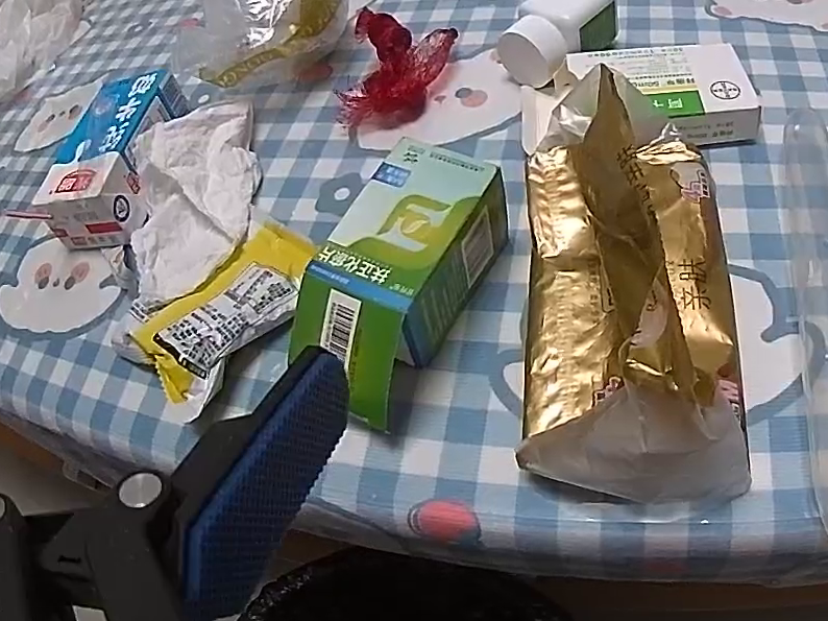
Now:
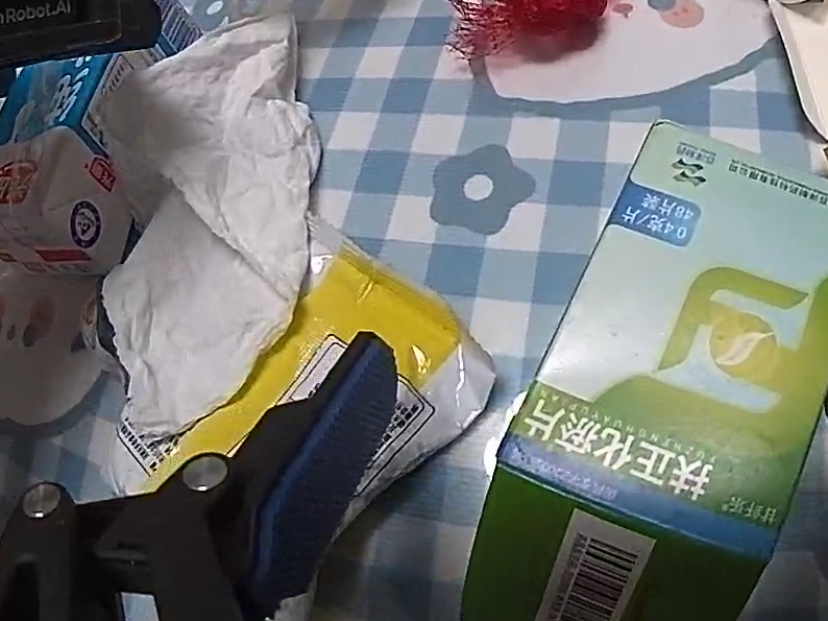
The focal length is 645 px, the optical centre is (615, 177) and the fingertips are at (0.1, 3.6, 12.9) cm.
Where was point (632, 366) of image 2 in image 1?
[366, 233]
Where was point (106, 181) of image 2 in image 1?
[135, 187]
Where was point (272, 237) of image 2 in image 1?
[229, 214]
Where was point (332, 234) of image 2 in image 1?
[262, 215]
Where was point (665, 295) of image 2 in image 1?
[387, 206]
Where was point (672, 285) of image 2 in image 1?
[391, 202]
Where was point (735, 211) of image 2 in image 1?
[426, 172]
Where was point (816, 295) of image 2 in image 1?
[454, 206]
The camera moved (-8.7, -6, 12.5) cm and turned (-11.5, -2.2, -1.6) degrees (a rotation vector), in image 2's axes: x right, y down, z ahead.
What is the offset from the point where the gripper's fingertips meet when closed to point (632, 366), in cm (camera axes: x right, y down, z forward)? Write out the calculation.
Match in image 1: (366, 233)
Lens distortion: small
Corrected for the turn = (366, 233) rotated by (11.5, 2.2, 1.6) degrees = (394, 97)
Shift in y = 97 - 366 = -269 px
Pixels from centre = 97 - 177 = -80 px
Depth = (focal length × move down - pixels from centre × move ahead) / shift = (645 × (-6) - (-80) × 12.5) / (-269) = (-3870 - (-1000)) / (-269) = -2870 / (-269) = 10.7 cm
Right of the camera = (x - centre x) × depth / focal length = (632 - 615) × 10.7 / 645 = 0.3 cm
Down from the camera = (y - centre y) × depth / focal length = (366 - 177) × 10.7 / 645 = 3.1 cm
From the fingertips = (right, down, depth) - fingertips = (0.3, 3.1, 10.7) - (0.1, 3.6, 12.9) = (0.2, -0.5, -2.2) cm
Is that point where the fingertips would close? yes
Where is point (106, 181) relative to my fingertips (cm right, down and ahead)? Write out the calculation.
Match in image 1: (135, 187)
Lens distortion: significant, but it mostly cancels in the depth
Corrected for the turn = (135, 187) rotated by (11.5, 2.2, 1.6) degrees = (166, 45)
Shift in y = 45 - 181 = -136 px
Pixels from centre = 45 - 177 = -132 px
Depth = (focal length × move down - pixels from centre × move ahead) / shift = (645 × (-6) - (-132) × 12.5) / (-136) = (-3870 - (-1650)) / (-136) = -2220 / (-136) = 16.3 cm
Right of the camera ≈ -16.8 cm
Down from the camera ≈ 0.1 cm
From the fingertips = (right, down, depth) - fingertips = (-16.8, 0.1, 16.3) - (0.1, 3.6, 12.9) = (-16.9, -3.5, 3.4) cm
Is that point where the fingertips would close? no
